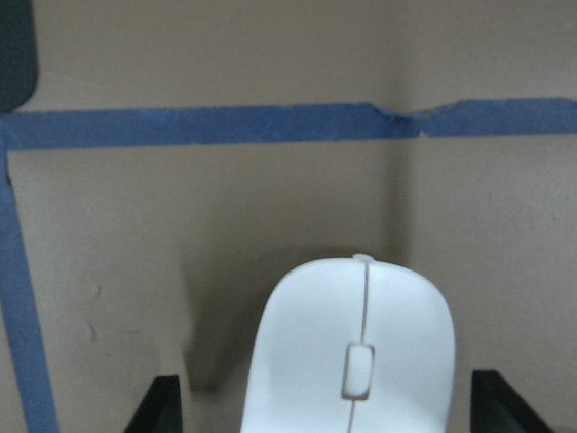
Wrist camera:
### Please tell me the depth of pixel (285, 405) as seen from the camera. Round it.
13cm

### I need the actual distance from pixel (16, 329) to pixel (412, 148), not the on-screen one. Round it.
13cm

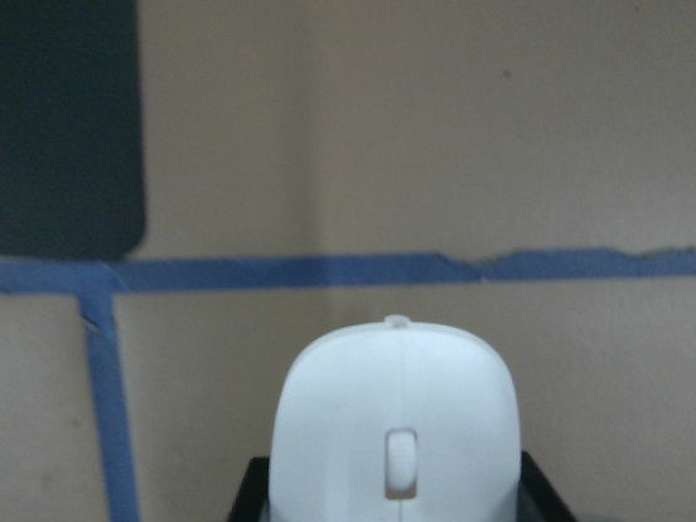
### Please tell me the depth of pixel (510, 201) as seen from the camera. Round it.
17cm

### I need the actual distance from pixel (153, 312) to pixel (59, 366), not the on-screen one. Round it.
3cm

